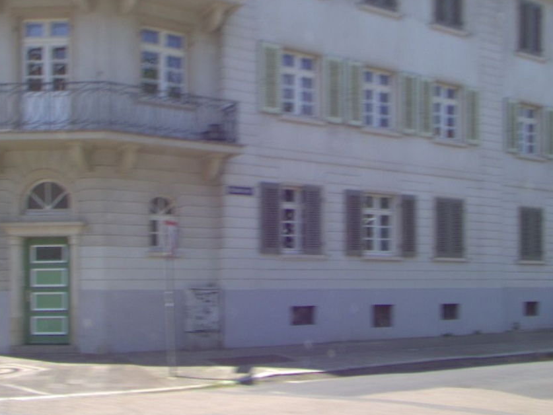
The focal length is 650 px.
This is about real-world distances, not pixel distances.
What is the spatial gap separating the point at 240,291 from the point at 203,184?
258cm

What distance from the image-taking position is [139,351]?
46.6 ft

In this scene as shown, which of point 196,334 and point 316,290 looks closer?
point 196,334

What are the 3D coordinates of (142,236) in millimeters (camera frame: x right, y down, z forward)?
(-3000, 630, 14601)

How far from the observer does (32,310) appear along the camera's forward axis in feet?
47.0

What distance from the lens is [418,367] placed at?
13.3 meters

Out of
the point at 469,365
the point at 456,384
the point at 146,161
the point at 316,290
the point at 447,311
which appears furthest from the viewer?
the point at 447,311

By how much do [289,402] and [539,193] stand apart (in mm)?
15482

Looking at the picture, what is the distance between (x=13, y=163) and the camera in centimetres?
1448

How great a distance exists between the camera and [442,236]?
19.1 meters

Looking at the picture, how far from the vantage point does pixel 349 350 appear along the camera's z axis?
49.4ft

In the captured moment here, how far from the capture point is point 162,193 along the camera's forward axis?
49.1ft

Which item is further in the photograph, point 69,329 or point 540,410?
point 69,329

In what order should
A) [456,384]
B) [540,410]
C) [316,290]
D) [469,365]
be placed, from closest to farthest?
[540,410]
[456,384]
[469,365]
[316,290]

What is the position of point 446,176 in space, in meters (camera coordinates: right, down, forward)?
(5.00, -0.85, 19.15)

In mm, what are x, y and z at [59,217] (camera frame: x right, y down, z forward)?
(-4742, 219, 14358)

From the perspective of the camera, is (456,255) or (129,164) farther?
(456,255)

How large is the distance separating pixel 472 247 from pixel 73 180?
11.7 metres

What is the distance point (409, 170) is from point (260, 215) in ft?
16.3

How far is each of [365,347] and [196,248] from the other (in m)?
4.80

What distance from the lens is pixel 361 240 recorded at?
56.5 ft

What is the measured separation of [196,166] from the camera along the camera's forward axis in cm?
1543

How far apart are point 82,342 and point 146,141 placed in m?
4.38
